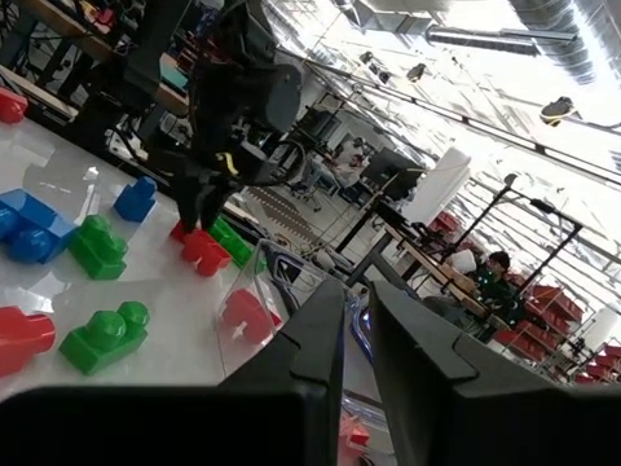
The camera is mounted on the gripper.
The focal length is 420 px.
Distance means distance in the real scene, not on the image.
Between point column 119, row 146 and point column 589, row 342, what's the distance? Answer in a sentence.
A string stretched from point column 119, row 146 to point column 589, row 342 would measure 4.48 m.
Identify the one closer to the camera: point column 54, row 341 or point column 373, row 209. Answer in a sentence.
Between point column 373, row 209 and point column 54, row 341, the nearer to the camera turns out to be point column 54, row 341.
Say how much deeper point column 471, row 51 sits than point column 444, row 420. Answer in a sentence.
In this image, point column 471, row 51 is behind point column 444, row 420 by roughly 4.08 m.
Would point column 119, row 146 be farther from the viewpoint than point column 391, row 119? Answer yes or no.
No.
